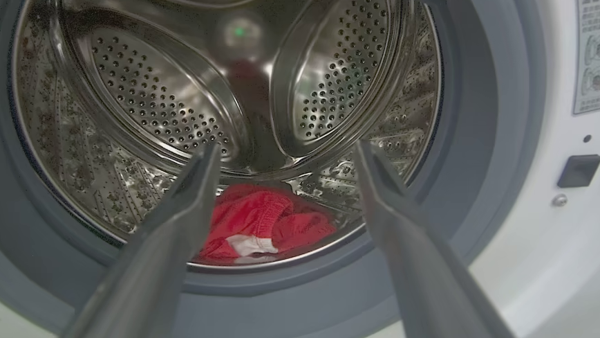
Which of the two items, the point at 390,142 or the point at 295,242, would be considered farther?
the point at 390,142

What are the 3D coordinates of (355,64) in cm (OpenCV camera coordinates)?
(9.2, -17.3, 55.2)

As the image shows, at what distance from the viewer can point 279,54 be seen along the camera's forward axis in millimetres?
521

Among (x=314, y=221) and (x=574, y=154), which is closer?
(x=574, y=154)

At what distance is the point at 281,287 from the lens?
0.319 metres

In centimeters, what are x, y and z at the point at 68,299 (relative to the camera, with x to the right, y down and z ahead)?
(-15.0, 8.5, 22.6)

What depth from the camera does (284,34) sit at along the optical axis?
19.89 inches

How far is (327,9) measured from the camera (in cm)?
49.5

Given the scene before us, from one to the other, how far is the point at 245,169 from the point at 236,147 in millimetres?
47

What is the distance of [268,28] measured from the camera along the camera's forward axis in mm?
496

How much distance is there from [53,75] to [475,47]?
19.73 inches

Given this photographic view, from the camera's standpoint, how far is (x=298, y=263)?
0.340m

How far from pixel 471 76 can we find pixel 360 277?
6.94 inches

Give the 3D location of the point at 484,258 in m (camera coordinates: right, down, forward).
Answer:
(0.129, 0.062, 0.247)

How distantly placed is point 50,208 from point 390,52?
1.637 feet

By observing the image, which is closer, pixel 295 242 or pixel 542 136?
pixel 542 136

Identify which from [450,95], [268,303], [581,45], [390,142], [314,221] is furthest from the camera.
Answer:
[390,142]

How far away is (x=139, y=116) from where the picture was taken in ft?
1.832

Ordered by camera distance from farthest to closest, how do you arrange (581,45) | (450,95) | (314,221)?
(314,221), (450,95), (581,45)

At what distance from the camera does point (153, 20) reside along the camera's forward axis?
18.42 inches

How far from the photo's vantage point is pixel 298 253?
0.353m

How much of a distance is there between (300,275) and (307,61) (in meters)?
0.342

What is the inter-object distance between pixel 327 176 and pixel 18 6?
467mm
